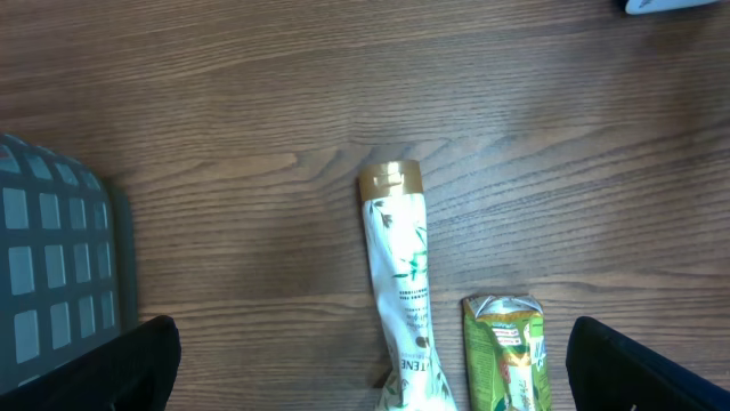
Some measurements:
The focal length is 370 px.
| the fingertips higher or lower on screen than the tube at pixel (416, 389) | Higher |
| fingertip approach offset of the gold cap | 7.0 inches |
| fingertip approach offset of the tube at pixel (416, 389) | 3.9 inches |
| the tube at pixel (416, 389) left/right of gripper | Right |
